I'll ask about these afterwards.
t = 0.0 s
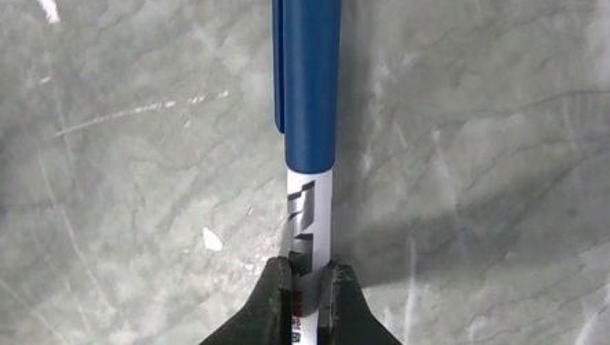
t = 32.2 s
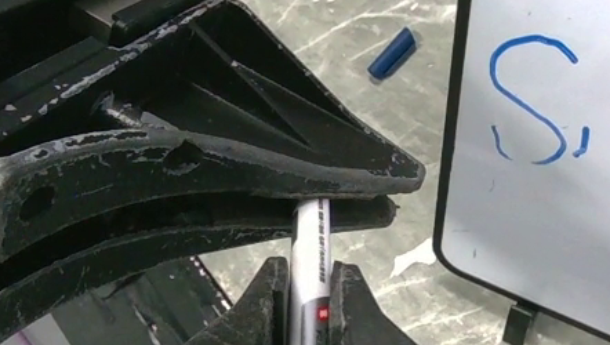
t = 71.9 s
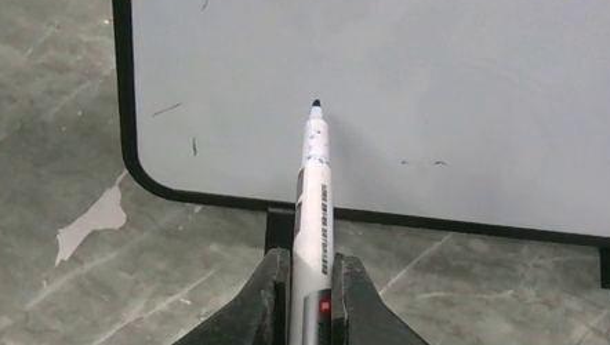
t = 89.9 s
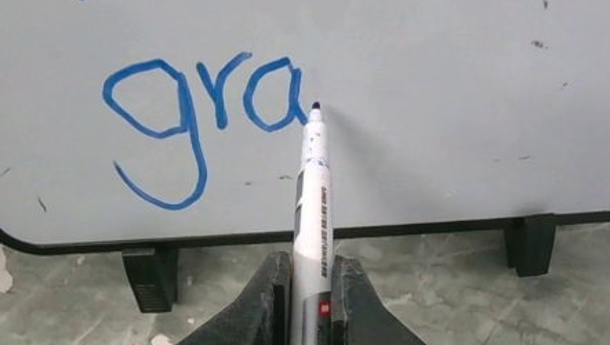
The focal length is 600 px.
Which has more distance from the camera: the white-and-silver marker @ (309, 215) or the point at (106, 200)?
point at (106, 200)
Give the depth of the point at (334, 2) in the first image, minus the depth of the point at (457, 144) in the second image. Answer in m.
-0.185
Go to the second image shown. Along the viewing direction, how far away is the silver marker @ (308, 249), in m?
0.142
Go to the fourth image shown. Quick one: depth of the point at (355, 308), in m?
0.103
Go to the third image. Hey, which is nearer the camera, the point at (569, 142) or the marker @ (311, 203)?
marker @ (311, 203)
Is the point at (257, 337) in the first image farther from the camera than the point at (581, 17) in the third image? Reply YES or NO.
NO
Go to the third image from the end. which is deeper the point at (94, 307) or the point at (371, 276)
point at (94, 307)
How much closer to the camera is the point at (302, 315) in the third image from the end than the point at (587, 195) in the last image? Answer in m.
0.107
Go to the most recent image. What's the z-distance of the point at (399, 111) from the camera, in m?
0.210
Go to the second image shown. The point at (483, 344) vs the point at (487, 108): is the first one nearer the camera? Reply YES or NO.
NO
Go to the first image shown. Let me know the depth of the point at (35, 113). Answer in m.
0.152
